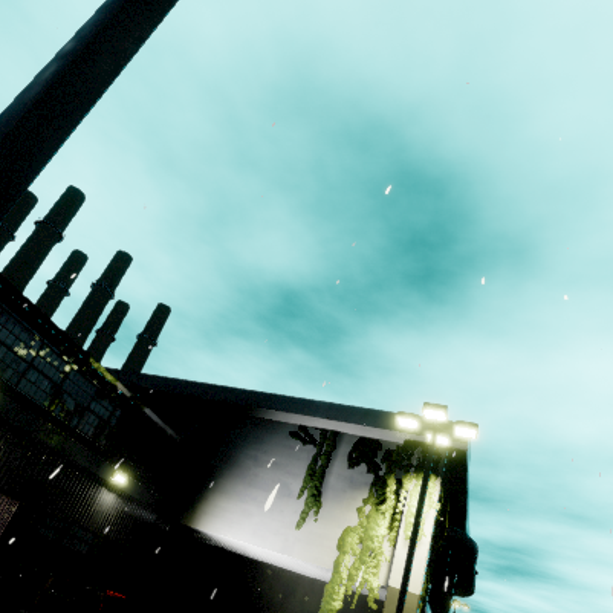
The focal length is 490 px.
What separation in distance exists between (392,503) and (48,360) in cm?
1193

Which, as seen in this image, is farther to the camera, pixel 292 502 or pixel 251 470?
pixel 251 470

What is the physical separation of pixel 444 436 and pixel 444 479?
159 cm

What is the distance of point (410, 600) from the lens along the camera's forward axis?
45.8 feet

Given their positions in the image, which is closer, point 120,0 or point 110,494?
point 120,0

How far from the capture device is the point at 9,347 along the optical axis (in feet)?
38.8

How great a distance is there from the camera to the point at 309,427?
19210 mm

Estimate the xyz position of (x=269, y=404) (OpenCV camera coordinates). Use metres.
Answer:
(-1.48, 4.07, 19.21)

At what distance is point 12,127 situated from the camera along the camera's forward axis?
190 centimetres

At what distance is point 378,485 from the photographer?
1692 centimetres

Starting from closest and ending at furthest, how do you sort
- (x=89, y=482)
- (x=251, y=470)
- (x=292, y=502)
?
(x=89, y=482) < (x=292, y=502) < (x=251, y=470)

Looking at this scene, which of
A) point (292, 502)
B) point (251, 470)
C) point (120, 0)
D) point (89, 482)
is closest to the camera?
point (120, 0)

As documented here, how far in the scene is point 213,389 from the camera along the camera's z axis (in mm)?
20432

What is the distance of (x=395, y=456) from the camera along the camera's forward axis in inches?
688

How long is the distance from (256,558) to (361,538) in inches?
259

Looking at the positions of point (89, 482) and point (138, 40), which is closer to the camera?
point (138, 40)

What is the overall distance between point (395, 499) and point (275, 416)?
224 inches

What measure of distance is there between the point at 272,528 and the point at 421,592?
5.53 metres

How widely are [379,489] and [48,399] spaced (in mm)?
11219

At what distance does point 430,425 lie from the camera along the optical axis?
15526 mm

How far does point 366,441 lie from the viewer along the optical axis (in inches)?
717

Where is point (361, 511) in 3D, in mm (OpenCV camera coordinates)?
(1935, 7296, 16475)

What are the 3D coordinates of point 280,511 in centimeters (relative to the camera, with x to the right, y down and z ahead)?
(-96, 770, 1723)
